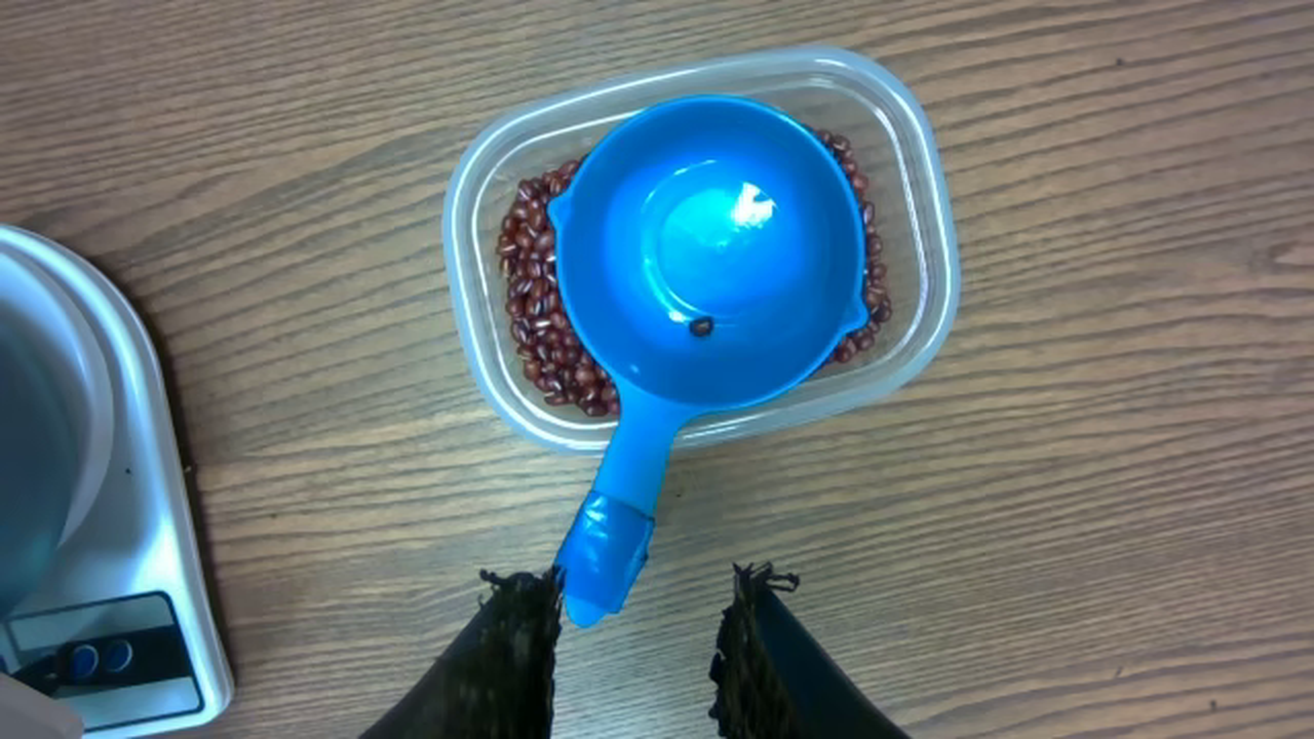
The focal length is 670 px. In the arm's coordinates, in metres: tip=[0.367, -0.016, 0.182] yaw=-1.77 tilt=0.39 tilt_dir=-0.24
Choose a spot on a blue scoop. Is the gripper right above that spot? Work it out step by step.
Blue scoop: at (705, 214)
Spot straight below the gripper: (647, 469)
Error right in the picture ≈ 0.019 m
Error up in the picture ≈ 0.079 m
Picture right, in the arm's axes = (cos(yaw), sin(yaw)) = (cos(-1.77), sin(-1.77)) = (-0.198, -0.980)
Picture up, in the arm's axes = (-sin(yaw), cos(yaw)) = (0.980, -0.198)
Move = error right * picture right + error up * picture up = 0.019 * (-0.198, -0.980) + 0.079 * (0.980, -0.198) = (0.074, -0.034) m
Target = tip + move = (0.367, -0.016) + (0.074, -0.034) = (0.441, -0.050) m
Length of the move = sqrt(0.074^2 + (-0.034)^2) = 0.081 m
Lined up (within 0.02 m)? 0.081 >= 0.02, so no
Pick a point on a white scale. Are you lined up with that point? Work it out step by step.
White scale: at (116, 614)
Spot straight below the gripper: (647, 469)
Error right in the picture ≈ -0.215 m
Error up in the picture ≈ -0.075 m
Picture right, in the arm's axes = (cos(yaw), sin(yaw)) = (cos(-1.77), sin(-1.77)) = (-0.198, -0.980)
Picture up, in the arm's axes = (-sin(yaw), cos(yaw)) = (0.980, -0.198)
Move = error right * picture right + error up * picture up = -0.215 * (-0.198, -0.980) + (-0.075) * (0.980, -0.198) = (-0.031, 0.226) m
Target = tip + move = (0.367, -0.016) + (-0.031, 0.226) = (0.336, 0.210) m
Length of the move = sqrt((-0.031)^2 + 0.226^2) = 0.228 m
Lined up (within 0.02 m)? 0.228 >= 0.02, so no
